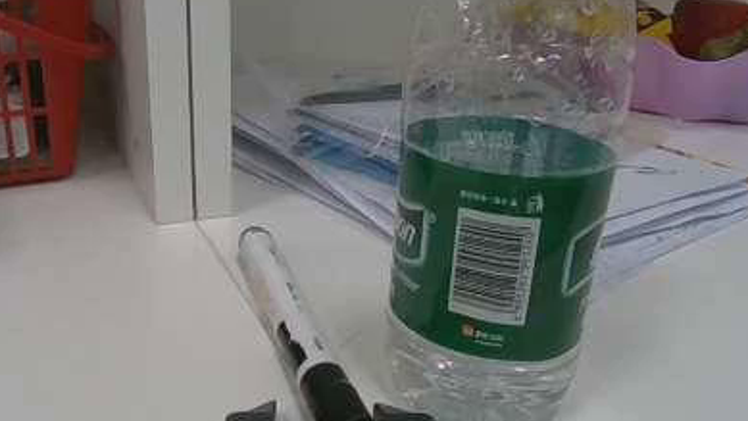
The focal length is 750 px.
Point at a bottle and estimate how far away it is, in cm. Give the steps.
Pixel: (520, 77)
Edges: (406, 87), (621, 123)
Size in pixels = √((621 − 406)² + (123 − 87)²) = 218 px
Actual size ≈ 5.3 cm
Depth = focal length × actual size ÷ size in pixels = 750 × 5.3 ÷ 218 = 18.2 cm
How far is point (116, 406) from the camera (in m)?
0.232
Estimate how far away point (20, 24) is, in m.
0.347
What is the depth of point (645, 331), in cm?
27.8
